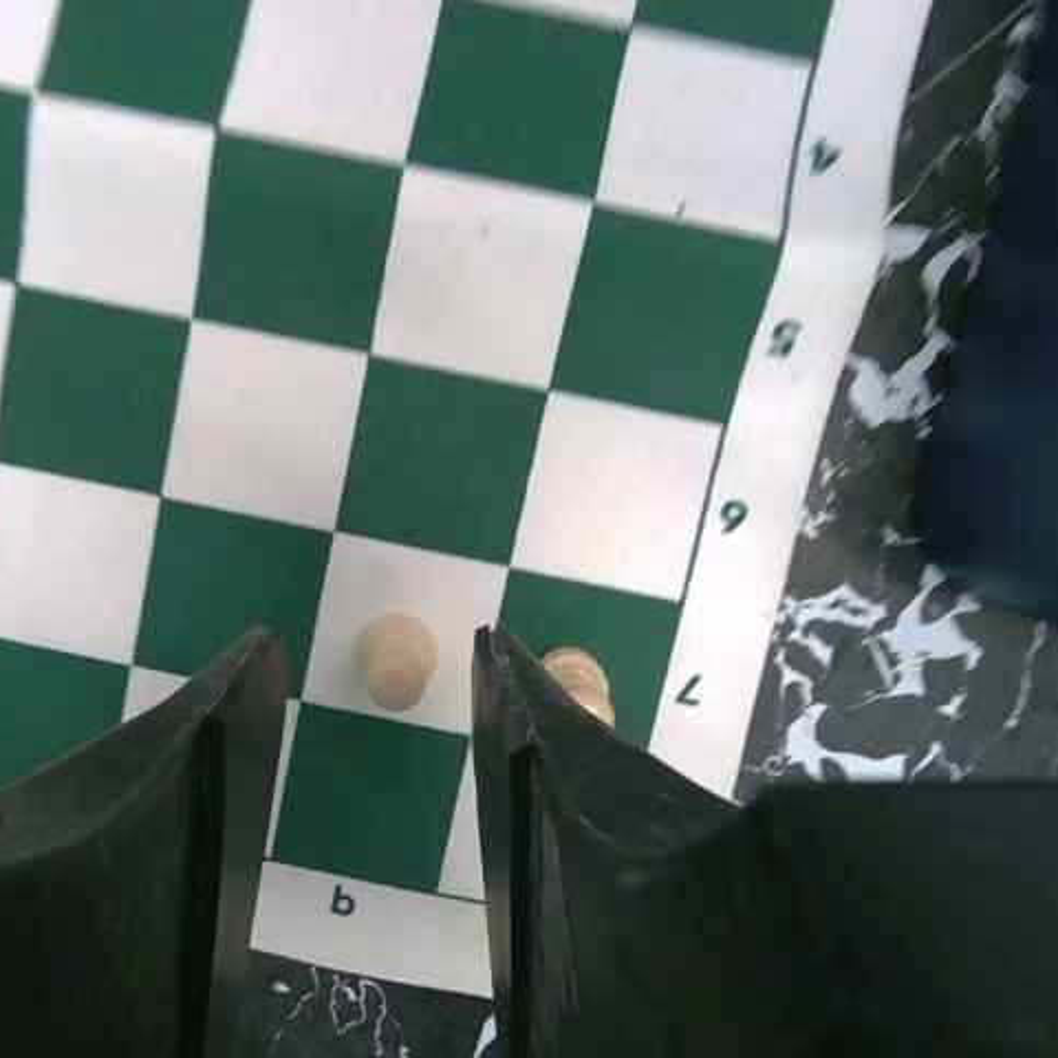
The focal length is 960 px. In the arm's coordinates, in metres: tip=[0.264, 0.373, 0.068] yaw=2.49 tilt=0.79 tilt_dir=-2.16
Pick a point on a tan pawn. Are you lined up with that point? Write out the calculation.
Tan pawn: at (397, 651)
Going straight down, the gripper lands at: (397, 601)
Error right in the image: about 0.000 m
Error up in the image: about -0.010 m
Image right, in the arm's axes = (cos(yaw), sin(yaw)) = (cos(2.49), sin(2.49)) = (-0.795, 0.606)
Image up, in the arm's axes = (-sin(yaw), cos(yaw)) = (-0.606, -0.795)
Move = error right * image right + error up * image up = 0.000 * (-0.795, 0.606) + (-0.010) * (-0.606, -0.795) = (0.006, 0.008) m
New position = tip + move = (0.264, 0.373) + (0.006, 0.008) = (0.270, 0.381) m
Distance to move = sqrt(0.006^2 + 0.008^2) = 0.010 m
Lined up (within 0.02 m)? 0.010 < 0.02, so yes
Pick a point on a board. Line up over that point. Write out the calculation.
Board: at (73, 336)
Going straight down, the gripper lands at: (397, 601)
Error right in the image: about -0.065 m
Error up in the image: about 0.054 m
Image right, in the arm's axes = (cos(yaw), sin(yaw)) = (cos(2.49), sin(2.49)) = (-0.795, 0.606)
Image up, in the arm's axes = (-sin(yaw), cos(yaw)) = (-0.606, -0.795)
Move = error right * image right + error up * image up = -0.065 * (-0.795, 0.606) + 0.054 * (-0.606, -0.795) = (0.019, -0.082) m
New position = tip + move = (0.264, 0.373) + (0.019, -0.082) = (0.283, 0.291) m
Distance to move = sqrt(0.019^2 + (-0.082)^2) = 0.084 m
Lined up to begin with (within 0.02 m)? 0.084 >= 0.02, so no
